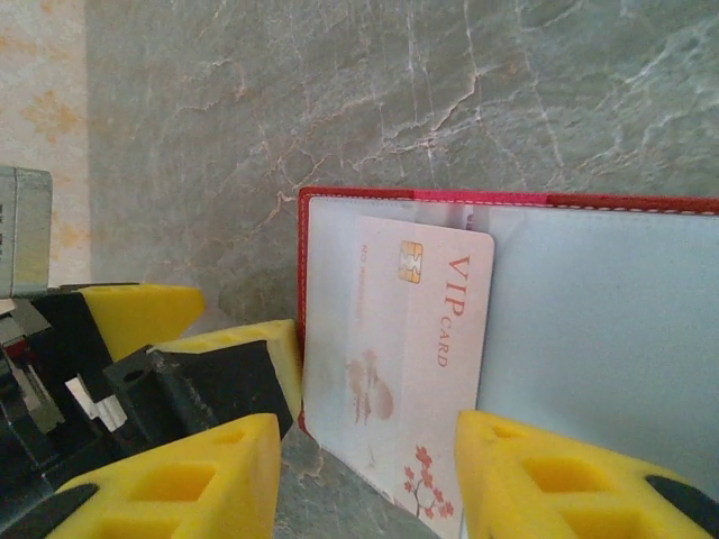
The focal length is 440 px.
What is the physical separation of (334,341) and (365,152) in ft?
0.22

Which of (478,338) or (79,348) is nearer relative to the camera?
(478,338)

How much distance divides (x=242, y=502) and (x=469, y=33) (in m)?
0.12

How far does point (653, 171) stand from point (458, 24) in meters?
0.07

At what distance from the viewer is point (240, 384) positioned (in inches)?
5.81

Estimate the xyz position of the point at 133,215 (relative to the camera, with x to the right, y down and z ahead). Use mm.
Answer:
(-204, -45, 386)

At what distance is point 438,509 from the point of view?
4.95 inches

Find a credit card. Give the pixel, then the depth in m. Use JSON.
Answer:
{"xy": [420, 359], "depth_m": 0.128}

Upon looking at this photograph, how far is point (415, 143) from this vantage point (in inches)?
5.40

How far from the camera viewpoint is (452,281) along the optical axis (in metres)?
0.12

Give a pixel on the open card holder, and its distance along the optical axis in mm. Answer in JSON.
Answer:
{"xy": [595, 314], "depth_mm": 94}

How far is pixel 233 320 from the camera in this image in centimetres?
24.3

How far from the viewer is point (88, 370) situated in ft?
0.72

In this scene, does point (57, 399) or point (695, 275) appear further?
point (57, 399)

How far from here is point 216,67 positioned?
0.790ft

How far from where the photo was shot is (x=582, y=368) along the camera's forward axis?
96 mm

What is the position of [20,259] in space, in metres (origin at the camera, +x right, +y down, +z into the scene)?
(-0.111, -0.002, 0.140)

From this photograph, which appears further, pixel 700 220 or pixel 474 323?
pixel 474 323

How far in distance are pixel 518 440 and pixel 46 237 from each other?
15.4cm
